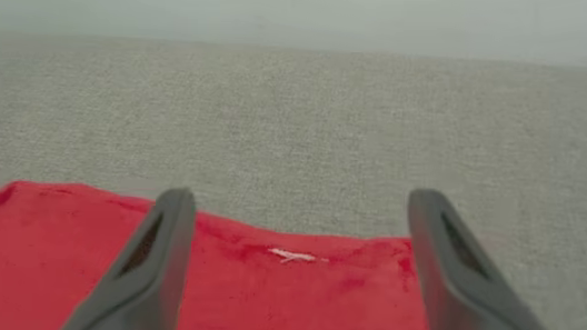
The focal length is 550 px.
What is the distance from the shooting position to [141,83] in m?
0.362

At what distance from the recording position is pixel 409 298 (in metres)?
0.218

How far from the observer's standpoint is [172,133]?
31.3 centimetres

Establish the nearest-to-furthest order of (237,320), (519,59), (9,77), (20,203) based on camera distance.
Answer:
(237,320) < (20,203) < (9,77) < (519,59)

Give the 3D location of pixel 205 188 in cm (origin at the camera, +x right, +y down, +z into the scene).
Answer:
(-4.5, 1.1, 27.3)

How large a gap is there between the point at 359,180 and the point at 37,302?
0.157 metres

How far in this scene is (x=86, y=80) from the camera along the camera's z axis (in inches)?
14.57

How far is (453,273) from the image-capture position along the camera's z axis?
0.084 meters

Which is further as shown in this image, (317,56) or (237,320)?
(317,56)

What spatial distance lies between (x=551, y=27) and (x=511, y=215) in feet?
1.059

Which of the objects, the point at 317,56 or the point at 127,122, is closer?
the point at 127,122

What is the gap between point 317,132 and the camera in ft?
1.012

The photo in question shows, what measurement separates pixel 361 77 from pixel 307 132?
0.264 feet

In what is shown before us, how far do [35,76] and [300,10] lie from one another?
269 millimetres

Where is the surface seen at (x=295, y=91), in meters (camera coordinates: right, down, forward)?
(0.001, -0.047, 0.349)

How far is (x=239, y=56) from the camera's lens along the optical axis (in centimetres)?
39.9

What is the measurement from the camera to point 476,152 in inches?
11.52

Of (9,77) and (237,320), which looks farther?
(9,77)

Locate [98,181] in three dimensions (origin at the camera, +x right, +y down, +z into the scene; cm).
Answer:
(-10.1, 0.8, 28.1)

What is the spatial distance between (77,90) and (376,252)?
23.2 cm

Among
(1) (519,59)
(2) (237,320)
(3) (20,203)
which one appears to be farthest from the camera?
(1) (519,59)

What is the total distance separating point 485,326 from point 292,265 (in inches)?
6.28

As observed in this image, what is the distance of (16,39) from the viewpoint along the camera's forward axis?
1.442ft
